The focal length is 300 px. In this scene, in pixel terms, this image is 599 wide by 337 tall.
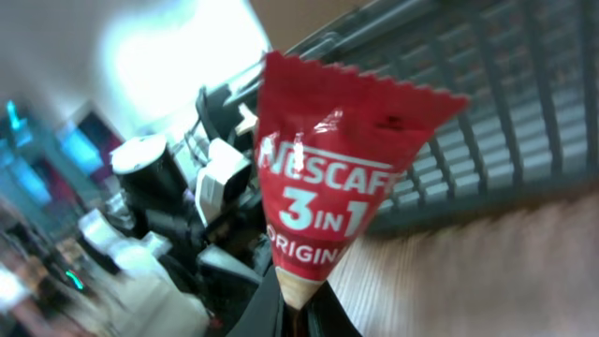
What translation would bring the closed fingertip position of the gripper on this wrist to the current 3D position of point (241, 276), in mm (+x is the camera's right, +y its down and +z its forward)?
(-43, 52, 146)

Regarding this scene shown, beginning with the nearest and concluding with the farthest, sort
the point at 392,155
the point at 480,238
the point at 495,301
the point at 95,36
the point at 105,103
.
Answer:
the point at 392,155
the point at 495,301
the point at 480,238
the point at 95,36
the point at 105,103

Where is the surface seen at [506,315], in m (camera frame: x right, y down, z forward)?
(0.194, 0.136, 0.278)

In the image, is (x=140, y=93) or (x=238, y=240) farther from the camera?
(x=140, y=93)

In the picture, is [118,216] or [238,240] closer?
[238,240]

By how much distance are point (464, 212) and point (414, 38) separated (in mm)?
243

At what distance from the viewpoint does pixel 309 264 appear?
0.065 metres

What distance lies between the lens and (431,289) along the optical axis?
0.336 meters

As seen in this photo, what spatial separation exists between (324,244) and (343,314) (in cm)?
1.5

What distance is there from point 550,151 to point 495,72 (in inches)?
4.51

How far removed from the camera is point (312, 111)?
0.193 feet

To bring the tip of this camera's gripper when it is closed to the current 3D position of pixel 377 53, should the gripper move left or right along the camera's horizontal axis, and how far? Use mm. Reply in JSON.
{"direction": "right", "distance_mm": 78}

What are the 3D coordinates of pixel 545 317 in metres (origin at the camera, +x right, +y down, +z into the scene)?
(0.216, 0.131, 0.261)

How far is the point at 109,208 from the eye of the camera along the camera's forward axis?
37.0cm

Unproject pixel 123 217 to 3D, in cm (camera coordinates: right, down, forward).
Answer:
(-20.5, 5.9, 35.7)

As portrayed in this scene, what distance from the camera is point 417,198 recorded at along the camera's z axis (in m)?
0.398

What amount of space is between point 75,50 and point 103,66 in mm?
296

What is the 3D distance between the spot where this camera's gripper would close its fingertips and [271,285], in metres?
0.021

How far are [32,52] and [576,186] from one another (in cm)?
428.5

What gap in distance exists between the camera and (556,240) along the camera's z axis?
30.8cm

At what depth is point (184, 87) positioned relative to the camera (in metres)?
3.216

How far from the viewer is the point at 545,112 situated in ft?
0.975

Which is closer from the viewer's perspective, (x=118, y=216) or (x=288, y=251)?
(x=288, y=251)

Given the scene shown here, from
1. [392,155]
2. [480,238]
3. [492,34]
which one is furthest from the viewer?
[480,238]

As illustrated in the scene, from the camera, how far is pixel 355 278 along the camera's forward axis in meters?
0.407

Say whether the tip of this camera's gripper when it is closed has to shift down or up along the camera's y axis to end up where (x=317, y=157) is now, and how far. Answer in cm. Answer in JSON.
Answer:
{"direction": "up", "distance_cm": 3.7}

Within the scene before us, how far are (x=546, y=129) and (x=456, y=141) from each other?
0.083 m
